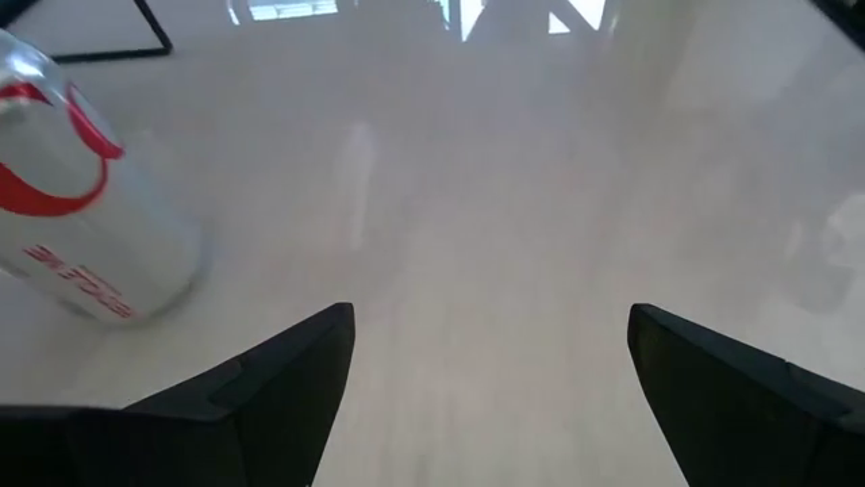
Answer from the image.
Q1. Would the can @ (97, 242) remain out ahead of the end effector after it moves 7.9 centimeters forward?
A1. no

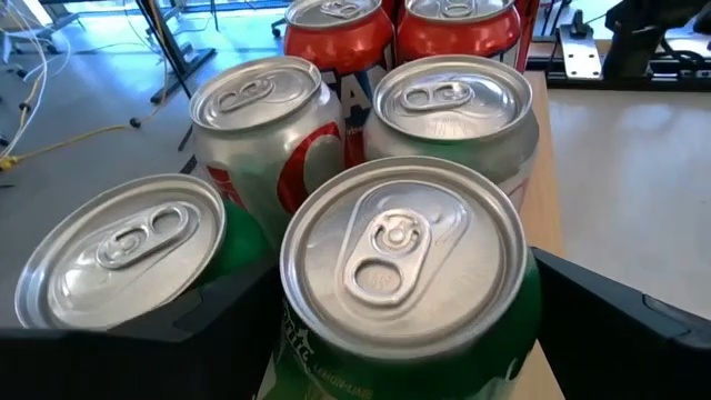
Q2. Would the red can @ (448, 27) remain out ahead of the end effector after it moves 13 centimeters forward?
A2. no

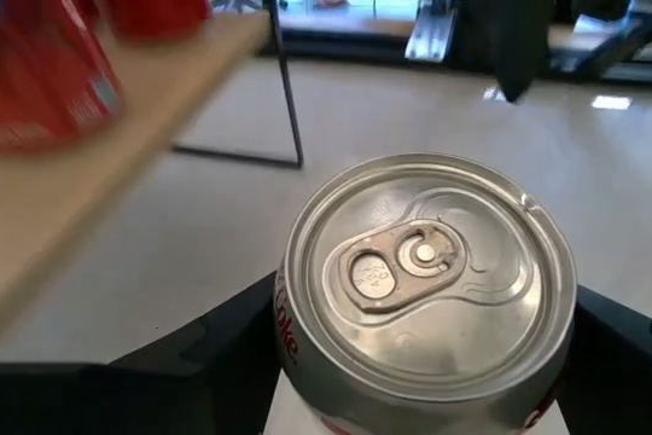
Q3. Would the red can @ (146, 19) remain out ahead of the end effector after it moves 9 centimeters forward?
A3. yes

